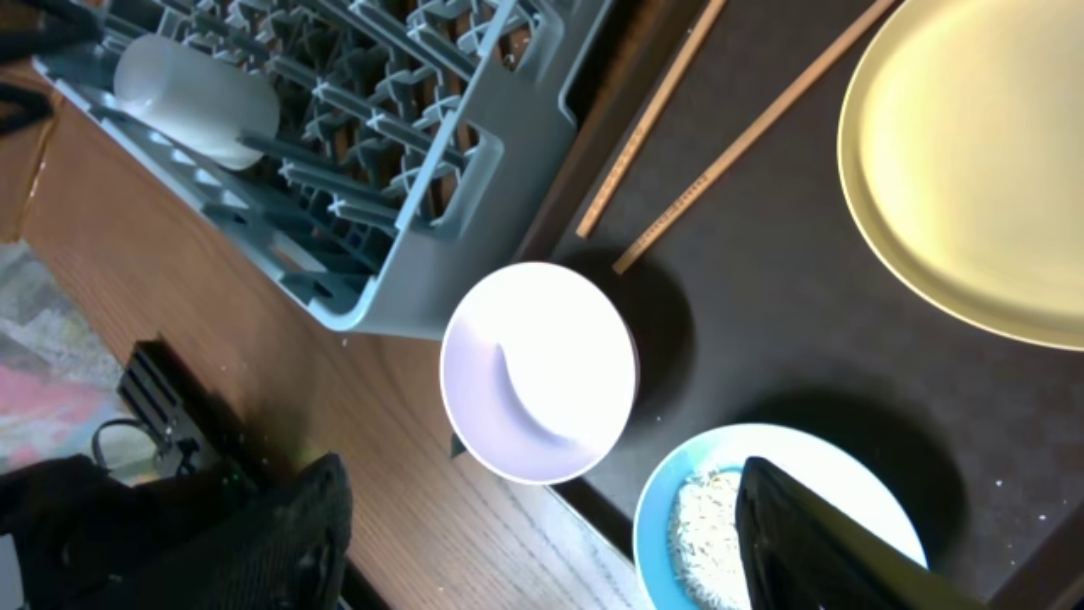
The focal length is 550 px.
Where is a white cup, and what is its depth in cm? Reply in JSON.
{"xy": [193, 95], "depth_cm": 36.7}
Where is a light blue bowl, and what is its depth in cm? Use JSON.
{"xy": [717, 449], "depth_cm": 27.7}
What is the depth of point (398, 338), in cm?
41.0
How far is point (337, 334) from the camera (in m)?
0.439
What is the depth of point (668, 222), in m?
0.314
